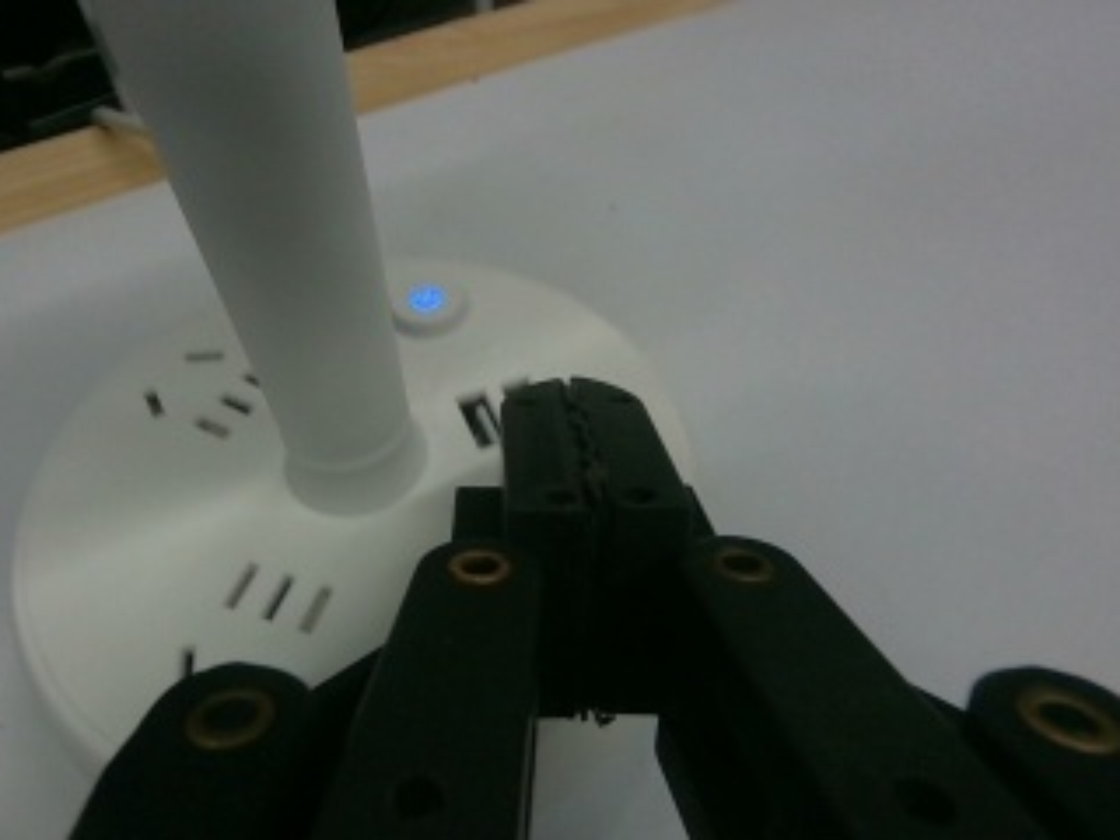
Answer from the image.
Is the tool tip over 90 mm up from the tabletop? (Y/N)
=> N
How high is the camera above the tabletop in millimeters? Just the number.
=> 132
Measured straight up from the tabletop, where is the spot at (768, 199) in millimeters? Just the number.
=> 0
